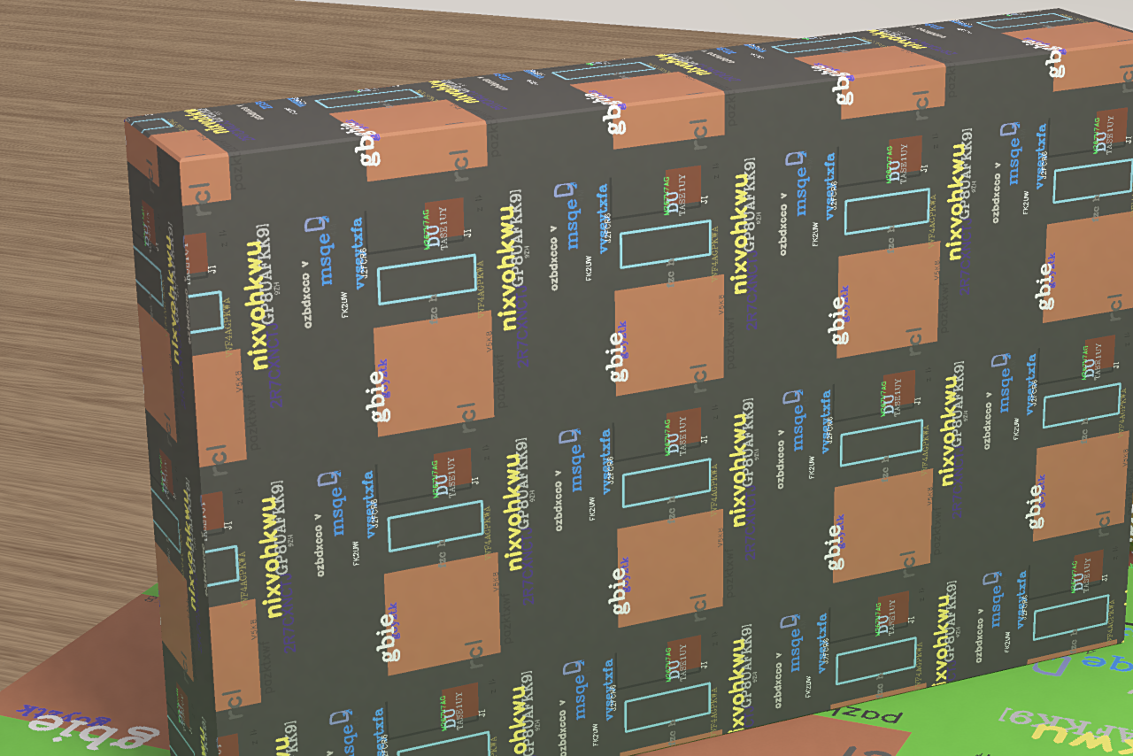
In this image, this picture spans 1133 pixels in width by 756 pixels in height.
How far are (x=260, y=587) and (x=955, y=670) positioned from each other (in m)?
0.236

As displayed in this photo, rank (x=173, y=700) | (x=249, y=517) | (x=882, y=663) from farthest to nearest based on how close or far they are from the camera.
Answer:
(x=882, y=663) → (x=173, y=700) → (x=249, y=517)

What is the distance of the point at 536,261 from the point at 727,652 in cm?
14.4

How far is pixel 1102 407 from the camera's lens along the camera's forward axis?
0.833m

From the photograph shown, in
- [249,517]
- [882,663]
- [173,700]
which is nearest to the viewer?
[249,517]

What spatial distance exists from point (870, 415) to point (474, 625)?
13.6 centimetres

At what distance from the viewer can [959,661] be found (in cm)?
83.9

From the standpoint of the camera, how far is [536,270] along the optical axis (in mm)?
735

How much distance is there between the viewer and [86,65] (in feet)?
18.187

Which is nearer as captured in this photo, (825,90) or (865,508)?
(825,90)

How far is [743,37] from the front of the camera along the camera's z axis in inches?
224.43

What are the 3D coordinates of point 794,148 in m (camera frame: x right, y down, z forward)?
(0.065, -0.065, 0.758)

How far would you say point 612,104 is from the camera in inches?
28.78

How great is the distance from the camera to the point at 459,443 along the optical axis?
0.741 m

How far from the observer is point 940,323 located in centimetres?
79.7

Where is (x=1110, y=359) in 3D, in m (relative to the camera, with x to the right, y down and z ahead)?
(0.169, -0.006, 0.828)

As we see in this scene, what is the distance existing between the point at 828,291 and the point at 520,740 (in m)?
0.159

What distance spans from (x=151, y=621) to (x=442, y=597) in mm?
177

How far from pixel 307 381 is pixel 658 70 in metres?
0.142

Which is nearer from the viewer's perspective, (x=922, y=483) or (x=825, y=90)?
(x=825, y=90)

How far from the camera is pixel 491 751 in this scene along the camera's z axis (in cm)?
77.5

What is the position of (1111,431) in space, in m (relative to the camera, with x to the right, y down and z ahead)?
(0.171, 0.017, 0.837)
